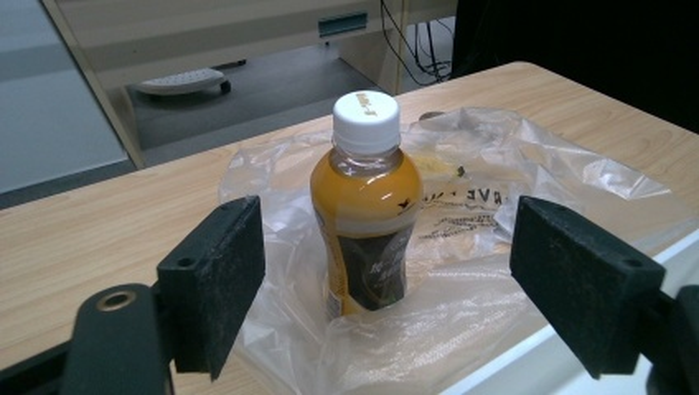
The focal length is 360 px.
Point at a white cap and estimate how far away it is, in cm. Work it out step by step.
Position in the image: (365, 111)
Endpoints: (333, 122), (398, 122)
Apparent span = 398 - 333 = 65 px
Real span ≈ 2.8 cm
Depth = focal length · real span / apparent span = 360 · 2.8 / 65 = 15.5 cm
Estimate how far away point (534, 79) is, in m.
0.540
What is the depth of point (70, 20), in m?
1.024
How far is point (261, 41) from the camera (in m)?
1.313
